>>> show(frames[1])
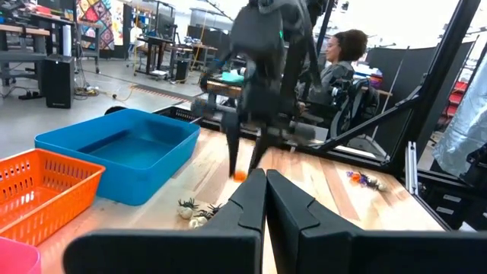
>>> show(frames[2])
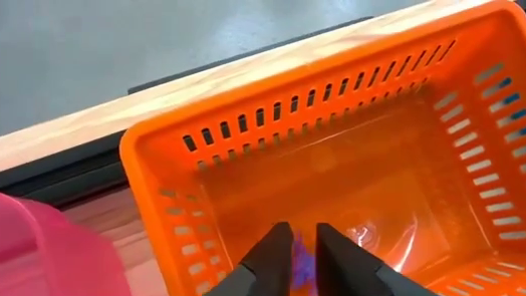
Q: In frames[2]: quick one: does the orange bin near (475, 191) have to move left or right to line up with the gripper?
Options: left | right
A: left
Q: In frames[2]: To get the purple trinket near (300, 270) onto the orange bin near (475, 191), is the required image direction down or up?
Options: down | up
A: up
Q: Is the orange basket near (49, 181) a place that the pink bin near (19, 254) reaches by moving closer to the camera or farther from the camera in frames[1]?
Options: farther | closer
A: farther
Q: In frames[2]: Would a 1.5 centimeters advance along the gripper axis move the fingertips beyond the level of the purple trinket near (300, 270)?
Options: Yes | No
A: No
